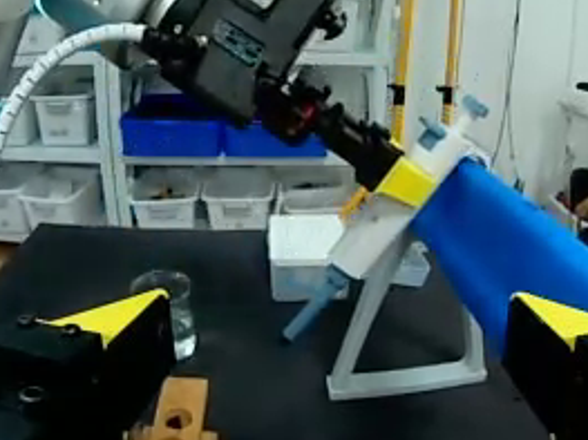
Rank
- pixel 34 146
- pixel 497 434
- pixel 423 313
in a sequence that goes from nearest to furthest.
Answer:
1. pixel 497 434
2. pixel 423 313
3. pixel 34 146

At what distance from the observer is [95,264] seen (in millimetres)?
675

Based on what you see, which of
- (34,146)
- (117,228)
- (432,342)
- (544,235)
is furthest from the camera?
(34,146)

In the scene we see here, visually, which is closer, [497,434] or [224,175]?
[497,434]

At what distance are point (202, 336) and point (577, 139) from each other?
269.1cm

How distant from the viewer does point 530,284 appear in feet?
0.658

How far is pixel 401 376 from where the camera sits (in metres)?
0.461

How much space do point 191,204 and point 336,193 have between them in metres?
0.687

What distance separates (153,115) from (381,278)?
177.8cm

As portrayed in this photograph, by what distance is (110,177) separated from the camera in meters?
1.934

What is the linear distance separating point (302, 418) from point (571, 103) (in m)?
2.260

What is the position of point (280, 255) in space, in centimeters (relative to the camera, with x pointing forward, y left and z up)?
(59.6, 1.7, -4.5)

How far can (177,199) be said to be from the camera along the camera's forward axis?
7.064 ft

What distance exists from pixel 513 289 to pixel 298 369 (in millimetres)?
326

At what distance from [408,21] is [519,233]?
167.2 centimetres

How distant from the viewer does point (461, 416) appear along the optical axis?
41.5 centimetres

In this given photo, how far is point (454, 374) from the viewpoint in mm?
457

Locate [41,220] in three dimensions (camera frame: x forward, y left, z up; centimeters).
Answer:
(194.2, 115.3, -4.4)

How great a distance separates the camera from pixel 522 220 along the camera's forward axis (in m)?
0.220

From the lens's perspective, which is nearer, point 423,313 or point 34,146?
point 423,313

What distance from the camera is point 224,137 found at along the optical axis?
6.005 feet

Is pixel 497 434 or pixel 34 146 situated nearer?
pixel 497 434

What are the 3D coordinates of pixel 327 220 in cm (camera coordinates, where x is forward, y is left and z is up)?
(68.5, -4.8, 0.0)
